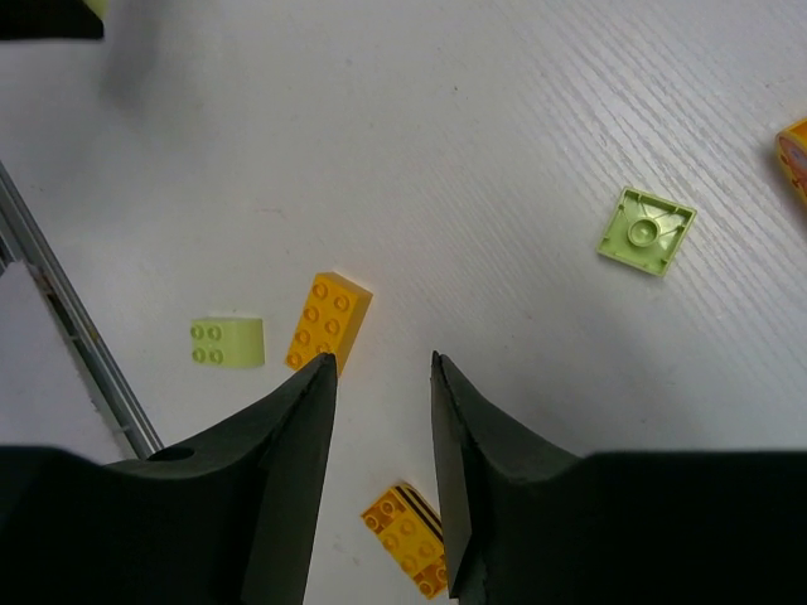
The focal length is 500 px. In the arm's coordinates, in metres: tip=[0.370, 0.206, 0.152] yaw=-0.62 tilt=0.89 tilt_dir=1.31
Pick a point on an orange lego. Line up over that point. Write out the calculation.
Orange lego: pixel (337, 303)
Going straight down, the gripper lands at: (489, 323)
Offset right in the picture ~ -0.087 m
Offset up in the picture ~ 0.009 m
Picture right, in the arm's axes = (cos(yaw), sin(yaw)) = (cos(-0.62), sin(-0.62)) = (0.814, -0.581)
Picture up, in the arm's axes = (-sin(yaw), cos(yaw)) = (0.581, 0.814)
Move = offset right * picture right + offset up * picture up = -0.087 * (0.814, -0.581) + 0.009 * (0.581, 0.814) = (-0.066, 0.058) m
New position = tip + move = (0.370, 0.206) + (-0.066, 0.058) = (0.304, 0.264) m
Distance to move = sqrt((-0.066)**2 + 0.058**2) = 0.088 m
Lined up before moving (within 0.02 m)? 0.088 >= 0.02, so no
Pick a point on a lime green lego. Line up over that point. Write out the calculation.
Lime green lego: pixel (648, 226)
Going straight down, the gripper lands at: (489, 323)
Offset right in the picture ~ 0.077 m
Offset up in the picture ~ 0.051 m
Picture right, in the arm's axes = (cos(yaw), sin(yaw)) = (cos(-0.62), sin(-0.62)) = (0.814, -0.581)
Picture up, in the arm's axes = (-sin(yaw), cos(yaw)) = (0.581, 0.814)
Move = offset right * picture right + offset up * picture up = 0.077 * (0.814, -0.581) + 0.051 * (0.581, 0.814) = (0.092, -0.003) m
New position = tip + move = (0.370, 0.206) + (0.092, -0.003) = (0.462, 0.203) m
Distance to move = sqrt(0.092**2 + (-0.003)**2) = 0.092 m
Lined up before moving (within 0.02 m)? 0.092 >= 0.02, so no
